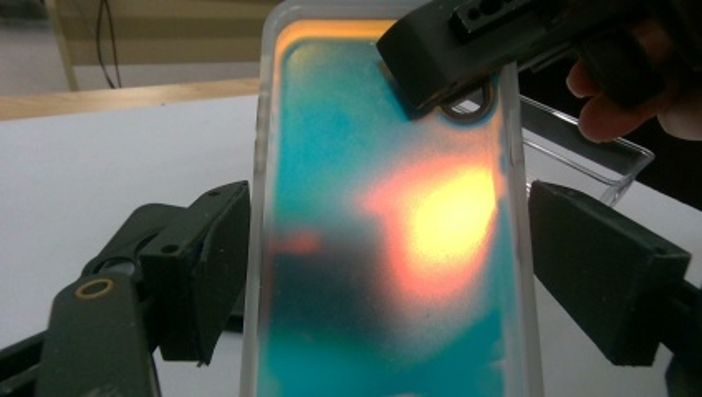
Prompt: Can you tell how far the spot at (452, 192) is from the camera? Report lengths in metres. Answer in a sentence.
Response: The depth is 0.101 m.

Prompt: Can you tell how far the spot at (58, 252) is from the camera? Report lengths in metres. Answer in a sentence.
Response: The depth is 0.198 m.

Prompt: Can you tell how far the spot at (419, 73) is from the camera? Report lengths in metres. Answer in a sentence.
Response: The depth is 0.096 m.

Prompt: Can you tell how far the spot at (401, 143) is from the camera? Report lengths in metres. Answer in a sentence.
Response: The depth is 0.104 m.

Prompt: Can you tell how far the spot at (548, 242) is from the camera? Report lengths in metres. Answer in a sentence.
Response: The depth is 0.085 m.

Prompt: Can you tell how far the spot at (202, 20) is from the camera? Report lengths in metres. Answer in a sentence.
Response: The depth is 0.913 m.

Prompt: What distance separates the spot at (58, 252) from the spot at (401, 143)? Report lengths in metres. Tell me briefly.
Response: 0.205 m

